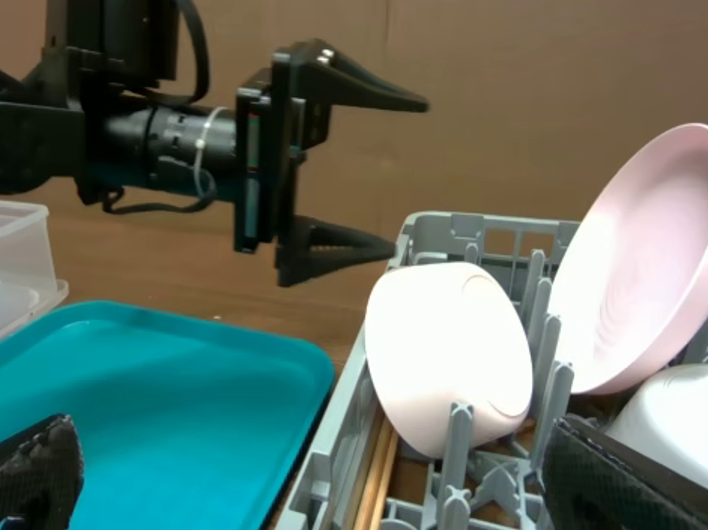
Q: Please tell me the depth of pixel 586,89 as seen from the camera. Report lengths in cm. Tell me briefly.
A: About 51.3 cm.
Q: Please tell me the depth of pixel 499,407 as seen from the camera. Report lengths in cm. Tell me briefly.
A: About 24.8 cm.
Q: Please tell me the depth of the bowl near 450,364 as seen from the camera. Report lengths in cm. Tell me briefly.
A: About 24.6 cm.
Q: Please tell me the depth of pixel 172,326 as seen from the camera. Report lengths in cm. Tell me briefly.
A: About 45.2 cm.
